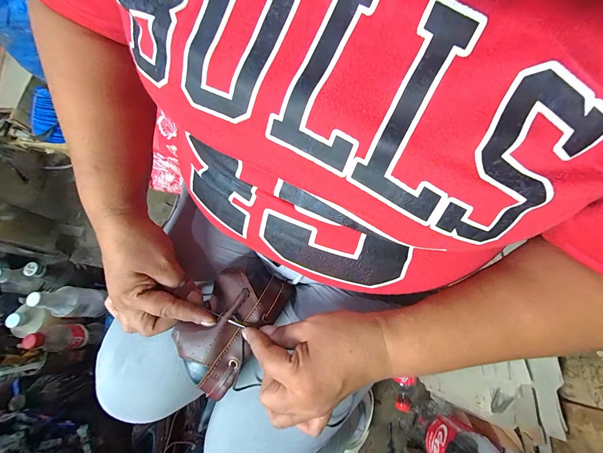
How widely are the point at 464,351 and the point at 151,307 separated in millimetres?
255

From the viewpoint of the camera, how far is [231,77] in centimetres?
13.3

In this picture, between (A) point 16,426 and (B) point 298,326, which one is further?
(A) point 16,426

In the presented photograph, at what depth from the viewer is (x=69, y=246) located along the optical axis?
77.6 centimetres

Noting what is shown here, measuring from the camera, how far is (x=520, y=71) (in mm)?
105

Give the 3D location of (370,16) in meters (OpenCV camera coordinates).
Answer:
(0.031, -0.093, 0.119)

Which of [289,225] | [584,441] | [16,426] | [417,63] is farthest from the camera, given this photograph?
[16,426]

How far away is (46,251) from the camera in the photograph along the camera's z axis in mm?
731

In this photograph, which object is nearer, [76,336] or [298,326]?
[298,326]

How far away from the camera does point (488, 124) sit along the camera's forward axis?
0.112 meters

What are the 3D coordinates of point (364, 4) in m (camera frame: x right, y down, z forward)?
(0.027, -0.097, 0.118)

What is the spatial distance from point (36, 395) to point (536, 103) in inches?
33.14

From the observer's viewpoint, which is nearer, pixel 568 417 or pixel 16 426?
pixel 568 417

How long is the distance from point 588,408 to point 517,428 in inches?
4.39

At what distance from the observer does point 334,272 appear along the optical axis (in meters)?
0.213

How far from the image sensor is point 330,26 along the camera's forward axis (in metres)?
0.123

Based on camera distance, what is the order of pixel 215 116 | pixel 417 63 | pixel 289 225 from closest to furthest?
pixel 417 63
pixel 215 116
pixel 289 225

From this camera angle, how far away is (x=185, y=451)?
569 mm

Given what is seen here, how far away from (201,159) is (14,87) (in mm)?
935

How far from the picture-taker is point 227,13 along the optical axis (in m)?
0.126

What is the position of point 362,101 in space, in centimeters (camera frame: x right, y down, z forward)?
(2.8, -5.7, 12.3)

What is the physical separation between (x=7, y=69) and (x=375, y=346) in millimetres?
1102

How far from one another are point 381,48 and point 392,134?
3.8 centimetres
